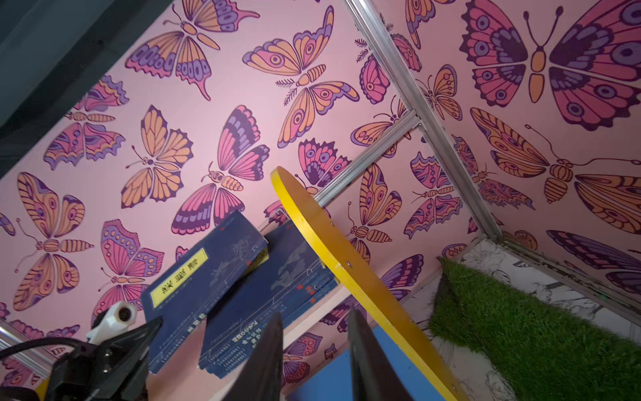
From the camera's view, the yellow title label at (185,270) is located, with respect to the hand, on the left.
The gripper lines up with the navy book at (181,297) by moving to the left.
